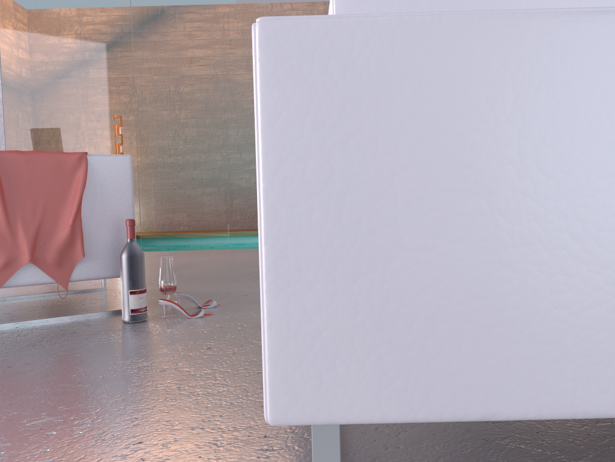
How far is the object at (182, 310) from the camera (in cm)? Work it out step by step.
Edge pixels: (164, 312), (212, 314)
Actual size ~ 21.2 cm
Apparent size = sqrt((212 - 164)**2 + (314 - 312)**2) = 48 px
Focal length ~ 530 px
Distance = focal length * actual size / apparent size = 530 * 21.2 / 48 = 234.1 cm
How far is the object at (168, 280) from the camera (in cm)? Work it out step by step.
Edge pixels: (167, 256), (167, 298)
Actual size ~ 21.1 cm
Apparent size = 298 - 256 = 42 px
Distance = focal length * actual size / apparent size = 530 * 21.1 / 42 = 266.3 cm
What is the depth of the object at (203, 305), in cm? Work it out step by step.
Edge pixels: (174, 295), (220, 304)
Actual size ~ 22.3 cm
Apparent size = sqrt((220 - 174)**2 + (304 - 295)**2) = 47 px
Distance = focal length * actual size / apparent size = 530 * 22.3 / 47 = 251.5 cm
